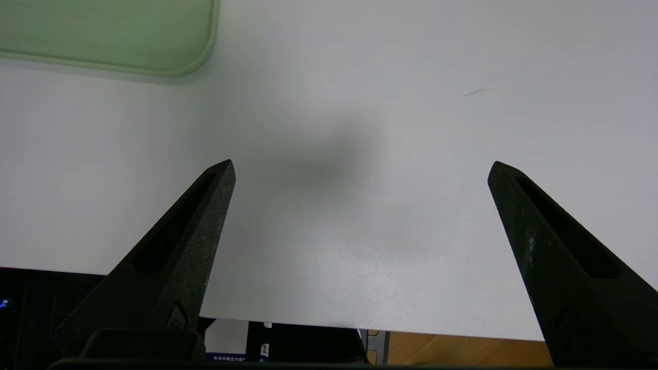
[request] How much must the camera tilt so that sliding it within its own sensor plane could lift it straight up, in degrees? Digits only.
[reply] 86
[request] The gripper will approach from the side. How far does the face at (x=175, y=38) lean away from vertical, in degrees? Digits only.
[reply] 90
